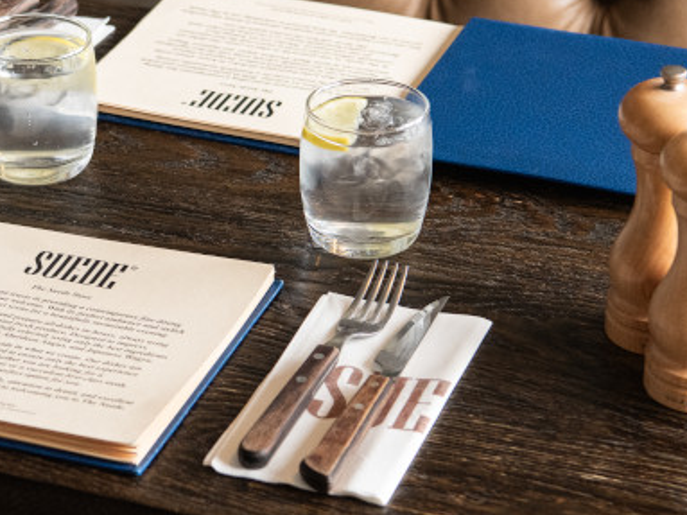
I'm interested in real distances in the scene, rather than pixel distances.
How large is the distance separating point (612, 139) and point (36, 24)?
15.4 inches

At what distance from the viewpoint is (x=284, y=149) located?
1.09 meters

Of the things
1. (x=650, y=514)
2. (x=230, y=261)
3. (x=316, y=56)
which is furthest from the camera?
(x=316, y=56)

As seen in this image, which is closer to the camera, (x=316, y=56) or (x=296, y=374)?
(x=296, y=374)

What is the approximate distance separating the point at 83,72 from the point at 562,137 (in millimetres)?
319

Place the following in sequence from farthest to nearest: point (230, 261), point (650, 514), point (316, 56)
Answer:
point (316, 56), point (230, 261), point (650, 514)

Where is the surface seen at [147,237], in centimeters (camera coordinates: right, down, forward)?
(-12, -1, 98)

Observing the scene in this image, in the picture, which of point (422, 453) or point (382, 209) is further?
point (382, 209)

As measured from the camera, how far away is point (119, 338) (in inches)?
34.4

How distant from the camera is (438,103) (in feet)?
3.70

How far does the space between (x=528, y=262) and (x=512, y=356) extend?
4.2 inches

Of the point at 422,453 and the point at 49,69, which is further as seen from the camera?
the point at 49,69

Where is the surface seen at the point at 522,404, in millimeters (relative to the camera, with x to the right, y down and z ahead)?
(92, 75, 846)

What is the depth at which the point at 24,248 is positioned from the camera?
0.95m

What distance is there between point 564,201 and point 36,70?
0.34 m

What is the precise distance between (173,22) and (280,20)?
8 cm

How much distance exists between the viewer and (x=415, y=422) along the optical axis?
32.5 inches

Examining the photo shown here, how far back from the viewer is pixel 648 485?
2.58 feet

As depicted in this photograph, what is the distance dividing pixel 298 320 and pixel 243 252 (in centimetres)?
8

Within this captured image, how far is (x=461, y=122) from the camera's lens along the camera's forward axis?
3.62ft

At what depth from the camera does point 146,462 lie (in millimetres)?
791

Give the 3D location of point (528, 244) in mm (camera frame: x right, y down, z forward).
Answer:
(112, -8, 997)

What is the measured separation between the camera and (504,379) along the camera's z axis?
34.2 inches
